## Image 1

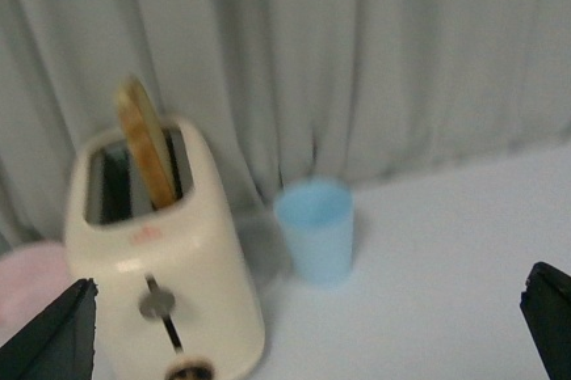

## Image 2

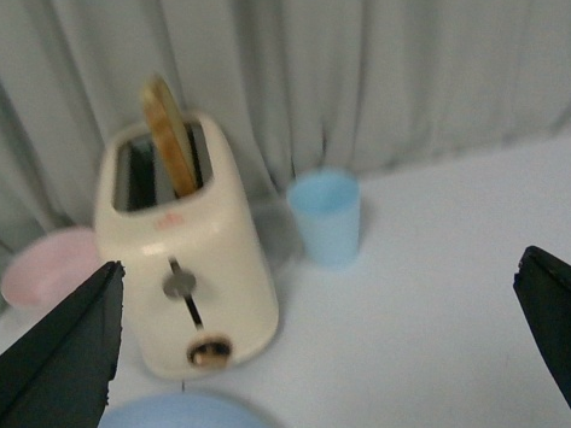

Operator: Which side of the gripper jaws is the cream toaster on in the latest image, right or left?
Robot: left
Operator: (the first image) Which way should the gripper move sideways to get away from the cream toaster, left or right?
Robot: right
